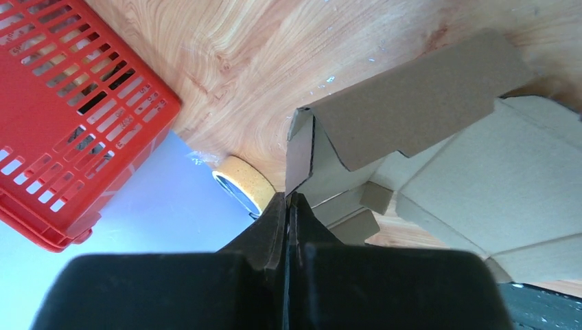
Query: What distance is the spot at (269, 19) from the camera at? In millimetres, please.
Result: 191 mm
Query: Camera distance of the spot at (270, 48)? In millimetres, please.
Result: 213 mm
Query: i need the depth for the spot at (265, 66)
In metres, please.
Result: 0.234 m
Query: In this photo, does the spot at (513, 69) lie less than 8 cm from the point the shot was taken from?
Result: no
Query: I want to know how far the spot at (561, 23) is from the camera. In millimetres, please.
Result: 100 mm
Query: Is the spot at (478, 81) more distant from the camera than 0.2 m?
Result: no
